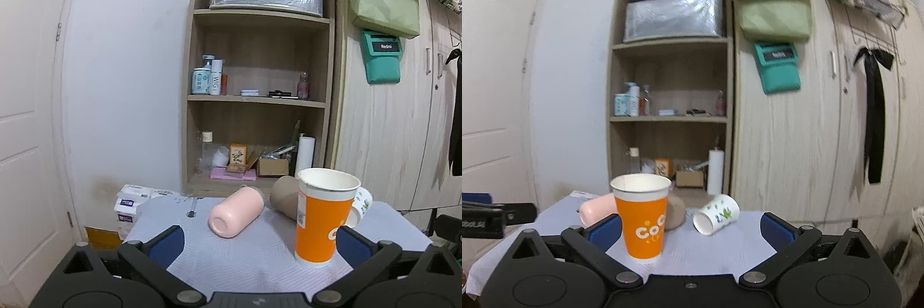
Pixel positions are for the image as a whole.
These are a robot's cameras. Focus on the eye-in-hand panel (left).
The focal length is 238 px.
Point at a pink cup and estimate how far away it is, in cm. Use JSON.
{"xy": [237, 211], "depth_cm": 37.8}
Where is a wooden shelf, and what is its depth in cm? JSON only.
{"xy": [258, 99], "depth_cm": 73.4}
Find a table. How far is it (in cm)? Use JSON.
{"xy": [242, 262], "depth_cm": 32.7}
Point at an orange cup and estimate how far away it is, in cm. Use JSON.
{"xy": [321, 220], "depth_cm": 29.1}
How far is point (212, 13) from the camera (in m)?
0.628
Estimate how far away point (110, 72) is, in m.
0.961
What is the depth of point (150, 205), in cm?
46.2
